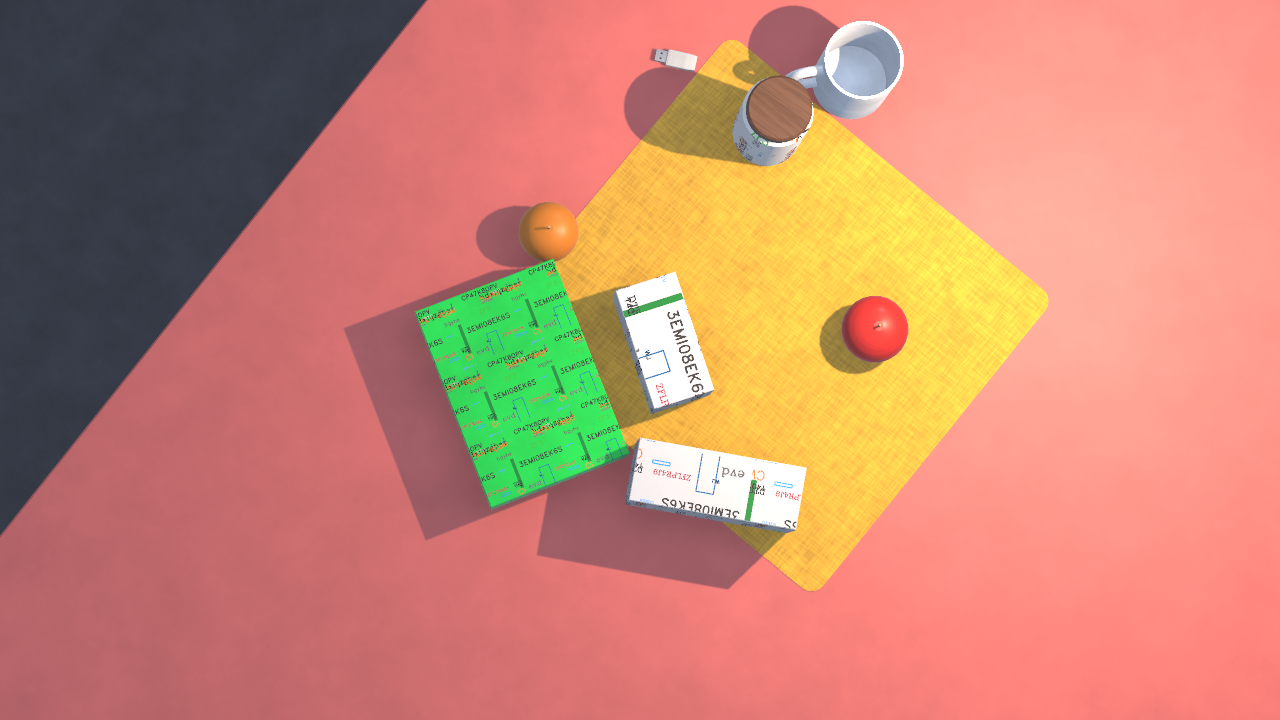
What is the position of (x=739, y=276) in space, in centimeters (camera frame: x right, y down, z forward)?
(10.1, -8.5, 287.8)

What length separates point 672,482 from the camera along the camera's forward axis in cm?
276.2

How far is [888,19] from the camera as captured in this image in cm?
291.2

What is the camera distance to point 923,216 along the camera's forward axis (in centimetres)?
289.3

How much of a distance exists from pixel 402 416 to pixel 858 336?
464mm

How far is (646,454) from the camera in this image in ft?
9.066

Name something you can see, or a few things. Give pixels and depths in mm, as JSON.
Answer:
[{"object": "USB stick", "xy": [676, 59], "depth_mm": 2889}]

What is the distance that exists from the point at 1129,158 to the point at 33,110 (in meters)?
1.482

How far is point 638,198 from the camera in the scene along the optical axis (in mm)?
2881

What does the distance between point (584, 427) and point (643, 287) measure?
15.0 centimetres

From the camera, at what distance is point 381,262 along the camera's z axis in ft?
9.391

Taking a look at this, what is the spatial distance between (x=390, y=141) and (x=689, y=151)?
0.997 feet

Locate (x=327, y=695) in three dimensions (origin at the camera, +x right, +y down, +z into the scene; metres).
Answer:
(-0.311, 0.334, 2.819)

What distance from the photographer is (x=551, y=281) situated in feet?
9.220

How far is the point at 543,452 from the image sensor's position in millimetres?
2794
